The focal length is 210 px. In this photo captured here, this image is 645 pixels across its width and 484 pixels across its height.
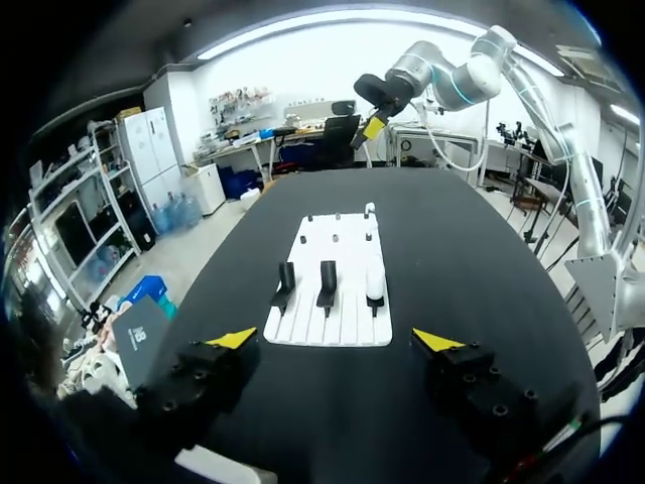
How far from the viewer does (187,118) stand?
2336 millimetres

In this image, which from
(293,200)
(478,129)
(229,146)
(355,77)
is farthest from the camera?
(229,146)

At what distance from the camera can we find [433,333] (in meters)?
0.233

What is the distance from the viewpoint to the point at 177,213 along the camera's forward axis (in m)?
2.181

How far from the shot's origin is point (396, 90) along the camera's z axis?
12.36 inches

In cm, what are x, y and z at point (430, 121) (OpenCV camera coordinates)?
(132.3, -187.9, 237.6)

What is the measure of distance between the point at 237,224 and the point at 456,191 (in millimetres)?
631

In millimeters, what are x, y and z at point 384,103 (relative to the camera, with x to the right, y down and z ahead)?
(88, -282, 318)

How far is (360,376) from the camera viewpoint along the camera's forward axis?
204 mm

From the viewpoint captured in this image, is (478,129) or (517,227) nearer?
(517,227)

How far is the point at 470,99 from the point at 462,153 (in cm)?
269.5

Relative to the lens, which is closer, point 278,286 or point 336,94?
point 278,286

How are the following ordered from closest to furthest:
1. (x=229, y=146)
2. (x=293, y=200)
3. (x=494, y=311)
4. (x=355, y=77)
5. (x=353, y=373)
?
1. (x=353, y=373)
2. (x=494, y=311)
3. (x=293, y=200)
4. (x=355, y=77)
5. (x=229, y=146)

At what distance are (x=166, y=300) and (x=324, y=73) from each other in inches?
125.25

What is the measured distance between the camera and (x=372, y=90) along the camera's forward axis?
0.312 metres

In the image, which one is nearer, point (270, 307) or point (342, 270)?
point (270, 307)

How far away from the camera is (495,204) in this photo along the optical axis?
2069 millimetres

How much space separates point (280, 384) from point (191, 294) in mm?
248

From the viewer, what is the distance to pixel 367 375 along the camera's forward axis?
20.4 centimetres

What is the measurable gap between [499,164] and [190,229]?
4.700m

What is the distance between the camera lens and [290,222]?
47.7 cm

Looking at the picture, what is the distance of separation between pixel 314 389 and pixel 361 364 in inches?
2.33

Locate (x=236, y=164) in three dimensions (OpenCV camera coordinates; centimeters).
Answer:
(-166.6, -146.8, 300.1)
